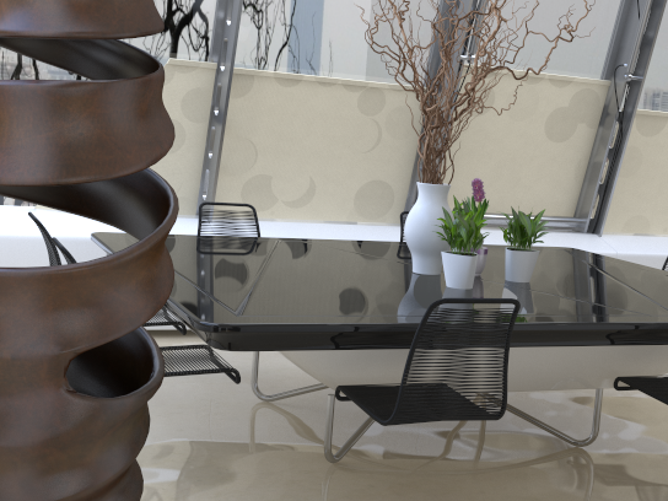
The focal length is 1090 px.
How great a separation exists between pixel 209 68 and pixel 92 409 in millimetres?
4898

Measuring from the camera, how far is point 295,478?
447 cm

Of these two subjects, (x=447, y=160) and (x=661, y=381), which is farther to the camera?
(x=447, y=160)

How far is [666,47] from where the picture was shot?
322 inches

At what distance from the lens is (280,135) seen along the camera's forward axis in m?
7.43

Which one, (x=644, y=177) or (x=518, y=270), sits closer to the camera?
(x=518, y=270)

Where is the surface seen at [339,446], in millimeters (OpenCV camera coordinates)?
(28, 881, 4934)

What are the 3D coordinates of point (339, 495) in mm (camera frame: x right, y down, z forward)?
(24, 957, 4289)

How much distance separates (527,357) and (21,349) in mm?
2607

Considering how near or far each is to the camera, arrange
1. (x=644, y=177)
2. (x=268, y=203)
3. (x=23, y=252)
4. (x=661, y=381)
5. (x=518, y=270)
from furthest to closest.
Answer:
(x=644, y=177) > (x=268, y=203) > (x=23, y=252) > (x=518, y=270) > (x=661, y=381)

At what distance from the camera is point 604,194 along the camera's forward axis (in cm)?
825

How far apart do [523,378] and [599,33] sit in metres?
4.08

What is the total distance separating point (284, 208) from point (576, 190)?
2363 mm

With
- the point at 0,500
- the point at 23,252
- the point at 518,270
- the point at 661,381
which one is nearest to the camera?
the point at 0,500

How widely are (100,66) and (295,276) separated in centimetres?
222

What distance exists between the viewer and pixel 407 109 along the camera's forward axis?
7.64 meters

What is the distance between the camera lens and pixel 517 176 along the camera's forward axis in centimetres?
817

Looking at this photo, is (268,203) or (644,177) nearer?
(268,203)

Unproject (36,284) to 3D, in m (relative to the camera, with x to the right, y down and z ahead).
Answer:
(-0.61, 0.07, 2.33)

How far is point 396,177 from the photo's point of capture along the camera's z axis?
7.84 meters

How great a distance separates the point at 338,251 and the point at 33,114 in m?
3.59

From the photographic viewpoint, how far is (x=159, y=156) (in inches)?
96.0

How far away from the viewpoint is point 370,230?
25.0 ft
